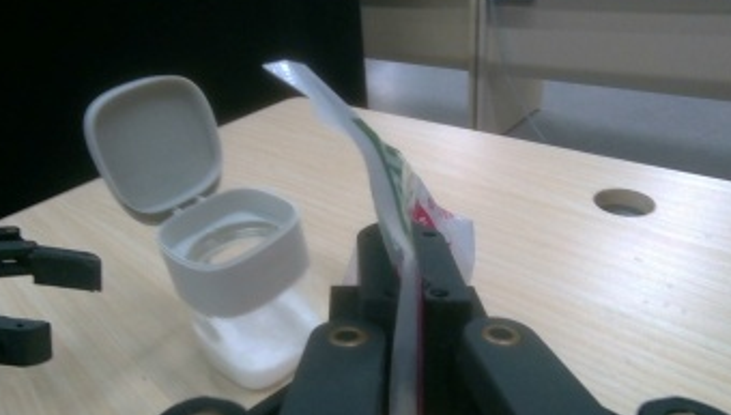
Q1. How far away does the jar at (241,280) sit from the point where this was shot, in cm?
A1. Around 24.5 cm

Q2. does point (151,284) sit closer to the lens than point (633,392) does
True or false?
A2. False

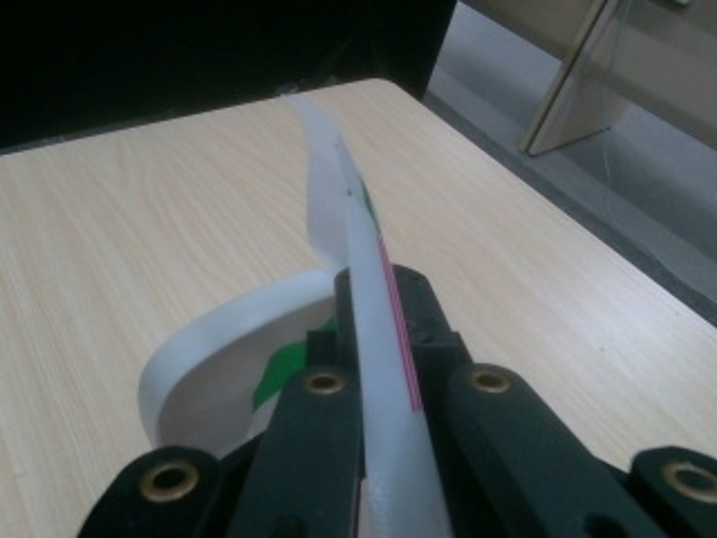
Q3. How far away does the white round cup at (205,346) sit from the point where this was shot, in cm?
A3. Around 11.7 cm

Q4. does point (249,503) sit closer to the lens than point (639,339) does
True or false?
A4. True

